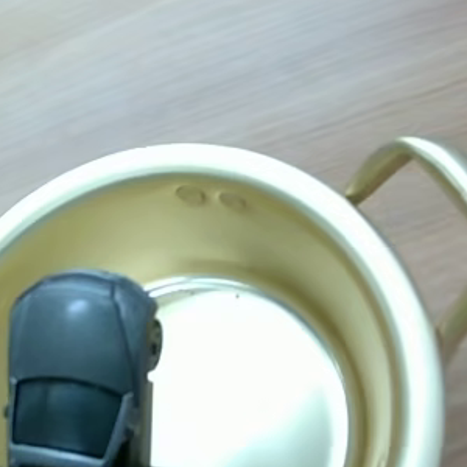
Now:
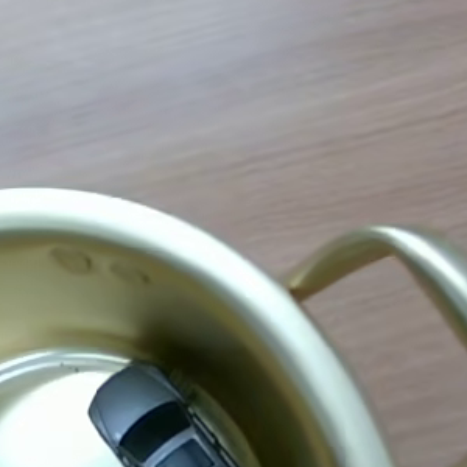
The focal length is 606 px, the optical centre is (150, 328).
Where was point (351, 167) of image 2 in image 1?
[407, 122]
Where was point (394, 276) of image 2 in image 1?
[446, 205]
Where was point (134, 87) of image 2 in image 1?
[228, 77]
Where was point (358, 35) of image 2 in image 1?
[412, 15]
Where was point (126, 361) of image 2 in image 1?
[236, 283]
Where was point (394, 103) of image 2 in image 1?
[444, 67]
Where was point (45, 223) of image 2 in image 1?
[171, 167]
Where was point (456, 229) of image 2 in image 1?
out of view
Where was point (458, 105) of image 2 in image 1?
out of view
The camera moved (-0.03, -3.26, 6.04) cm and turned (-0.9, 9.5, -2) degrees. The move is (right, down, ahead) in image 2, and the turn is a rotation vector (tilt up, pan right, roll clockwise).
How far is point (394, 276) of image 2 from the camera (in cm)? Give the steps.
Same point in image 1: (446, 205)
Lens distortion: small
With the camera's turn undone = (446, 205) rotated by (0.9, -9.5, 2) degrees = (335, 211)
Disparity in y = 211 − 276 = -65 px
Pixels from centre = 211 − 328 = -117 px
Depth = (focal length × move down − pixels from centre × move ahead) ÷ disparity = (606 × (-3.26) − (-117) × 6.04) ÷ (-65) = (-1975.56 − (-706.68)) ÷ (-65) = -1268.88 ÷ (-65) = 19.5 cm
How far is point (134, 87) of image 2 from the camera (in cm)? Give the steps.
Same point in image 1: (228, 77)
Lens distortion: small
With the camera's turn undone = (228, 77) rotated by (0.9, -9.5, 2) degrees = (136, 69)
Disparity in y = 69 − 87 = -18 px
Pixels from centre = 69 − 328 = -259 px
Depth = (focal length × move down − pixels from centre × move ahead) ÷ disparity = (606 × (-3.26) − (-259) × 6.04) ÷ (-18) = (-1975.56 − (-1564.36)) ÷ (-18) = -411.2 ÷ (-18) = 22.8 cm
